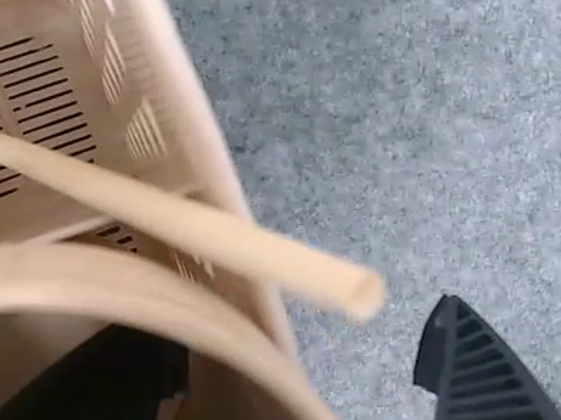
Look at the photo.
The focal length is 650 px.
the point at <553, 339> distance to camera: 0.26 meters.
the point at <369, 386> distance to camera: 0.26 meters.
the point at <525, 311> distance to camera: 0.26 meters.
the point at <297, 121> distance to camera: 0.24 meters.
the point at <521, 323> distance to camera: 0.26 meters.
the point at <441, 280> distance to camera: 0.26 meters.
